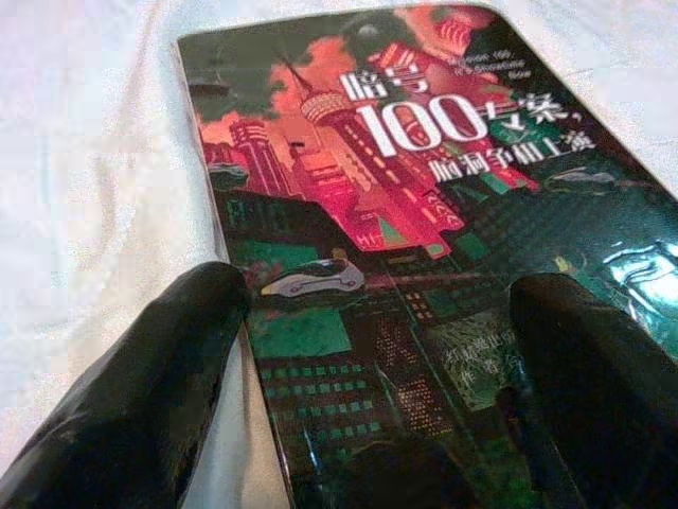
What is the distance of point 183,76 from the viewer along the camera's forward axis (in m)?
0.166

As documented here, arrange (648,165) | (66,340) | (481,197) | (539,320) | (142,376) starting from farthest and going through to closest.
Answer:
(648,165)
(481,197)
(66,340)
(539,320)
(142,376)

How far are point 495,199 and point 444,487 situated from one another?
3.11 inches

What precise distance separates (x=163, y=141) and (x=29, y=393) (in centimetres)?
8.7

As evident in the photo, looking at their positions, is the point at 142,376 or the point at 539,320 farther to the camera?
the point at 539,320

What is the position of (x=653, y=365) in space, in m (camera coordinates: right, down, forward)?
(0.044, 0.016, 0.061)

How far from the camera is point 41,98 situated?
16.5 centimetres

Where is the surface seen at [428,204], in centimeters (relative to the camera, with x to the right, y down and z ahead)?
(2.5, -1.5, 12.4)

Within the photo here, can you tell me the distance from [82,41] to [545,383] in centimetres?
22.3

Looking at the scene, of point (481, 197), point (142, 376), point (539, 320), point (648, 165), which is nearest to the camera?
point (142, 376)

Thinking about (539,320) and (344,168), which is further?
(344,168)

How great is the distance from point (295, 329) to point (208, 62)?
0.380 ft

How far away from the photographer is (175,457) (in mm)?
67

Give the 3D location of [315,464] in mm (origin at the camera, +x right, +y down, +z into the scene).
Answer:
(-5, 41, 84)

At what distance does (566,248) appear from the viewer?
0.385 ft

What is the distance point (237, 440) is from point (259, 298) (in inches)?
1.26

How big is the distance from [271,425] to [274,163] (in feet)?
0.245

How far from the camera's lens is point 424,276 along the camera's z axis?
0.111m

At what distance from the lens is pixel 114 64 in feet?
0.589

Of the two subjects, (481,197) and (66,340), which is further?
(481,197)

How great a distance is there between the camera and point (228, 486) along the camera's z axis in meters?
0.088

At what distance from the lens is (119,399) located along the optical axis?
2.29 inches

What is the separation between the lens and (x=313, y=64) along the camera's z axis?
15.8 centimetres
